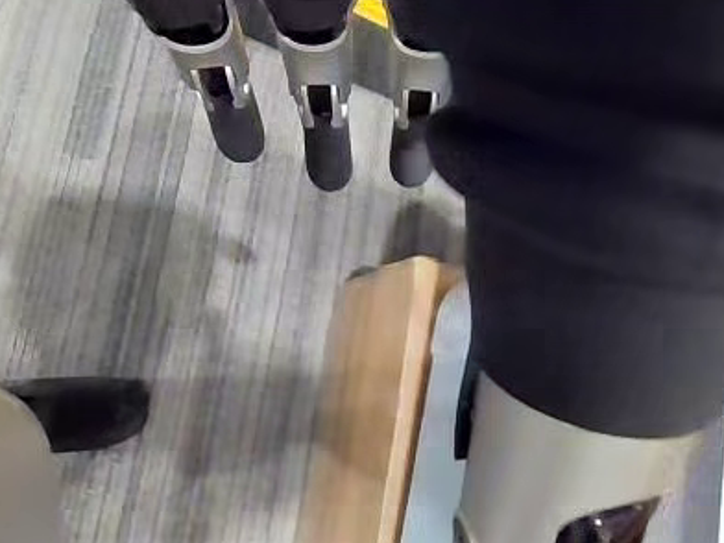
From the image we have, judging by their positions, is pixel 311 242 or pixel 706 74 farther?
pixel 311 242

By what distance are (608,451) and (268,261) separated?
1.870ft

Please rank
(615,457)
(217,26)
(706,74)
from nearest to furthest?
(706,74), (615,457), (217,26)

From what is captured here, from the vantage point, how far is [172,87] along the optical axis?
61.5 cm

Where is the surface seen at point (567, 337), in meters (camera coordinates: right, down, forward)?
(0.026, 0.008, 0.068)

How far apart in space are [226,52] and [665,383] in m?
0.131

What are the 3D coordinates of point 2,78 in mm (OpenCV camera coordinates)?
(-330, -180, 569)

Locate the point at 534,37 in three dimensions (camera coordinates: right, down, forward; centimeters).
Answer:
(1.7, -2.3, 5.4)

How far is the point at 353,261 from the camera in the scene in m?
0.658

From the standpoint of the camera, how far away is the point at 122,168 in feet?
1.939

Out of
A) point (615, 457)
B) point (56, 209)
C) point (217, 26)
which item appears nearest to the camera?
point (615, 457)

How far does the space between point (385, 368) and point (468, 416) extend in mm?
463

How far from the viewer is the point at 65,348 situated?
559 mm

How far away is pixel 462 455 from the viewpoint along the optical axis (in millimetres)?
109

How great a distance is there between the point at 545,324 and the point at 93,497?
0.586 metres

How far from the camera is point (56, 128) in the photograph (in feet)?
1.895

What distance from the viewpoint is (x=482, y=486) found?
0.092 metres

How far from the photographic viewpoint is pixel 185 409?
584 millimetres

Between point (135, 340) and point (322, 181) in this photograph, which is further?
point (135, 340)

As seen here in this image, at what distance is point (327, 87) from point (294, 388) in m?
0.493

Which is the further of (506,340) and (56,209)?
(56,209)

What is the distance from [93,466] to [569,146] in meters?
0.597

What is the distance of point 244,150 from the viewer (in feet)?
0.629
